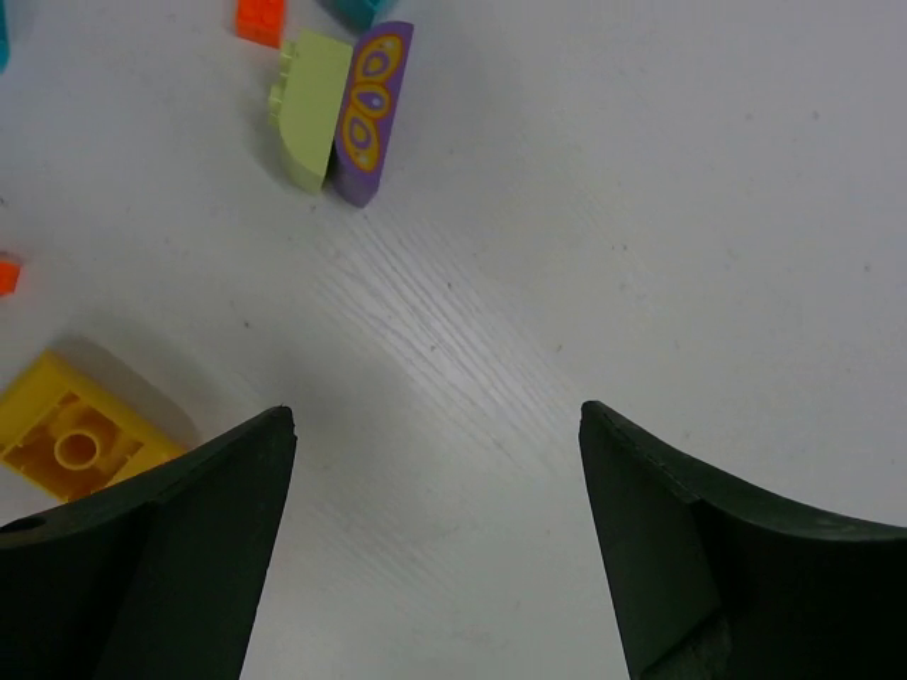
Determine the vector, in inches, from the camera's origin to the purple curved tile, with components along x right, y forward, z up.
[-1.2, 7.8, 3.3]

